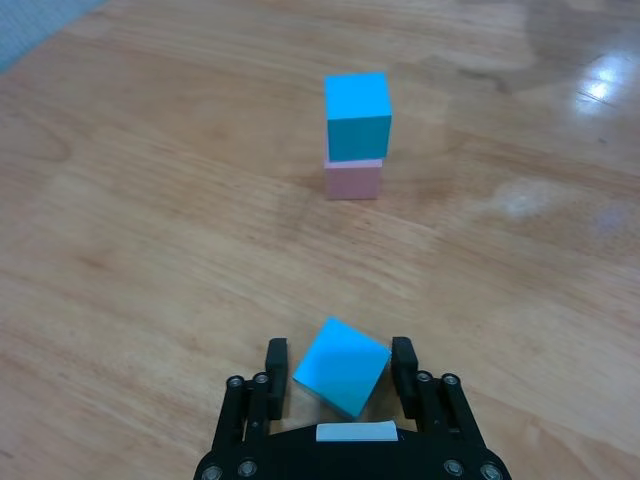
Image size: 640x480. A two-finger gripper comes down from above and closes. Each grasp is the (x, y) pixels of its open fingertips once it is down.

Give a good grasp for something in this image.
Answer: [[293, 344], [393, 406]]

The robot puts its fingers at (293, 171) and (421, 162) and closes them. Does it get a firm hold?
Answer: Yes

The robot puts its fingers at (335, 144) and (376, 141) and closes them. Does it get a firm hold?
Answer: No

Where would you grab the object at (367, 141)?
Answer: [[306, 144], [405, 140]]

